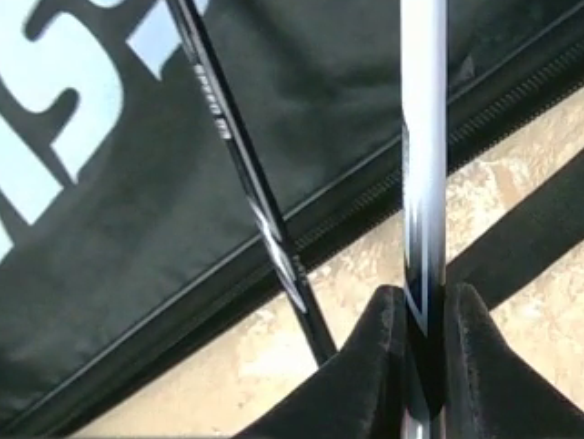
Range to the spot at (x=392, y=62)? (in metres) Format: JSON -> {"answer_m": 0.206}
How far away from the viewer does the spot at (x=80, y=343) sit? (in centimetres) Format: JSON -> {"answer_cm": 27.0}
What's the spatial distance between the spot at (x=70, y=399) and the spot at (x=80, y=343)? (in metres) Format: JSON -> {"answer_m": 0.021}
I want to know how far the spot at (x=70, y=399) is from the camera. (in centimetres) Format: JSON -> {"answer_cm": 27.6}
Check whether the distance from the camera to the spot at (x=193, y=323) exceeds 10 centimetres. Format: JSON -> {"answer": true}
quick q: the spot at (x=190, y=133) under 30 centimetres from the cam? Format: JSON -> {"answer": true}
